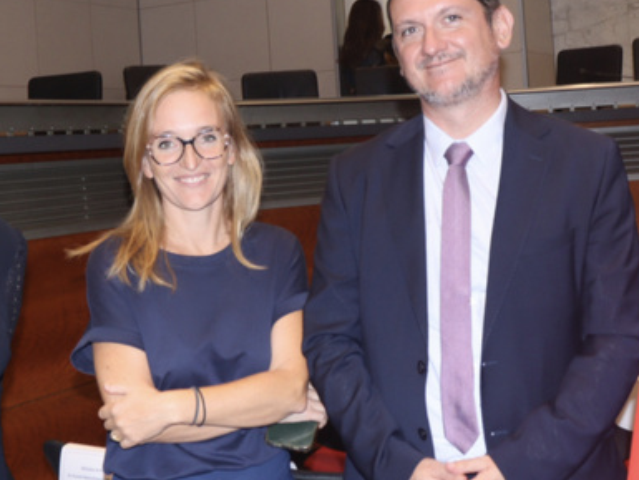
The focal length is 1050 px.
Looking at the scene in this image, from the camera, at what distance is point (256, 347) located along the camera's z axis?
2007 millimetres

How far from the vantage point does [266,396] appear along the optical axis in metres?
1.91

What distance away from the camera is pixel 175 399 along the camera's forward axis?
185 cm

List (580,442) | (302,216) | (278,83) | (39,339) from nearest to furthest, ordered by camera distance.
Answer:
(580,442)
(39,339)
(302,216)
(278,83)

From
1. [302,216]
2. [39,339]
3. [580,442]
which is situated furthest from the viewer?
[302,216]

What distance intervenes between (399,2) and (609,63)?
4.95 m

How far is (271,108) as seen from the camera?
191 inches

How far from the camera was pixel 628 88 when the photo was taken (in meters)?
5.26

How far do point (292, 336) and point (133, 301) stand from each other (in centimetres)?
32

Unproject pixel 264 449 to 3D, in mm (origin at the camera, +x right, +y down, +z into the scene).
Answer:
(-105, 398, 1985)

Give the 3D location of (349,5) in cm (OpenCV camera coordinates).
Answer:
(26, -210, 946)

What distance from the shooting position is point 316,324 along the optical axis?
6.59 ft

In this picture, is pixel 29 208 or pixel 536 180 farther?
pixel 29 208

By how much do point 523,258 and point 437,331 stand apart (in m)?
0.20

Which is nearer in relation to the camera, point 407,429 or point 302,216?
point 407,429

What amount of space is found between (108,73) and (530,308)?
8377 mm

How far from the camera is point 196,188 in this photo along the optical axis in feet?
6.62

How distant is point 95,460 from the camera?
92.5 inches

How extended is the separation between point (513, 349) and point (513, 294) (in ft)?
0.32

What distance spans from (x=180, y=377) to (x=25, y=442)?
1697 mm

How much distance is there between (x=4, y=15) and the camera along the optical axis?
8.69 meters

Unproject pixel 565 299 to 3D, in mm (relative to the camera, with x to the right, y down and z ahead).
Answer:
(441, 108, 1932)

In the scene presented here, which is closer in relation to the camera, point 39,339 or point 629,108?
point 39,339
